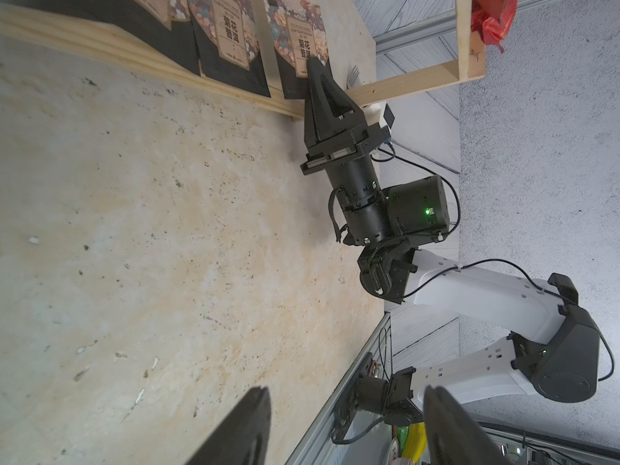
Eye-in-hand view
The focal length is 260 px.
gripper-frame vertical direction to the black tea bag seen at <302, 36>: Up.
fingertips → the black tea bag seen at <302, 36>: 305 mm.
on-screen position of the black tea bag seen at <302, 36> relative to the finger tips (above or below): Above.
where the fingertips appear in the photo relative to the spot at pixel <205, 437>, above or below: Above.
